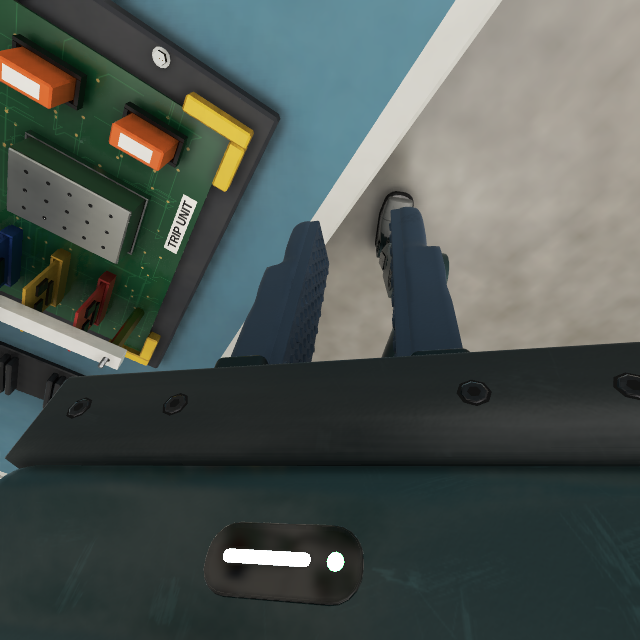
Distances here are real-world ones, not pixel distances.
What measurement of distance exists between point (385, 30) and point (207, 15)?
0.10m

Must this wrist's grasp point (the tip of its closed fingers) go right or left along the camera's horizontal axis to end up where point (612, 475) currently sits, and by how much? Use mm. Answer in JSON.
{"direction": "right", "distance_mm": 20}

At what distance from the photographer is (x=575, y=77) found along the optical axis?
0.91m

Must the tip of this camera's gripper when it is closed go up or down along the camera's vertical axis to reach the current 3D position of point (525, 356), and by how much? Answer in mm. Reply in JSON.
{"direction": "down", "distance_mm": 37}

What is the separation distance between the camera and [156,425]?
2.62 inches

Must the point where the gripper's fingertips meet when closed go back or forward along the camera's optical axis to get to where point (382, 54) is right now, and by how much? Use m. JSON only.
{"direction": "forward", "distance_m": 0.063}

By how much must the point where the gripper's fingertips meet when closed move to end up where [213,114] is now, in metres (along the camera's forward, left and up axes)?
(0.073, 0.076, 0.086)

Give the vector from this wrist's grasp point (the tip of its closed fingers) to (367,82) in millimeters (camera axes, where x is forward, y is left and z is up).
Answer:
(73, -13, 104)

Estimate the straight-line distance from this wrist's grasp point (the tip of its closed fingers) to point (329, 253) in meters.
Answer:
1.16

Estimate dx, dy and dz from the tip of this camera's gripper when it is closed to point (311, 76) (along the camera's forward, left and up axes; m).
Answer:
(0.074, 0.020, 0.109)

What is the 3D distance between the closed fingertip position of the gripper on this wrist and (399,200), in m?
1.03

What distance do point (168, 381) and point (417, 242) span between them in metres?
0.08

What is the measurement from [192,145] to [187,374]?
0.689ft

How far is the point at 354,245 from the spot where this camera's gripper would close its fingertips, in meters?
1.14

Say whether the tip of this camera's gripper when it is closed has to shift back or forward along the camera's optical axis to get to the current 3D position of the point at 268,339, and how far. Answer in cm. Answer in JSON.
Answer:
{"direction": "back", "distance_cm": 5.2}

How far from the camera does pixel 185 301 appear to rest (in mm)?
332

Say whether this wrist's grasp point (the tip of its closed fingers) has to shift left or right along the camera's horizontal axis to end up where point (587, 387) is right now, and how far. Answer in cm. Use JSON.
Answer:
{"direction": "right", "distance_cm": 2.3}

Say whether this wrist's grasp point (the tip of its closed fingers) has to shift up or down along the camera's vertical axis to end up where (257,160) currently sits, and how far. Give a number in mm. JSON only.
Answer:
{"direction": "up", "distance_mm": 70}

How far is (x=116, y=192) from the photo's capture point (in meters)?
0.25

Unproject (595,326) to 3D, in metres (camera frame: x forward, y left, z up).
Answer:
(1.372, -0.976, -0.023)
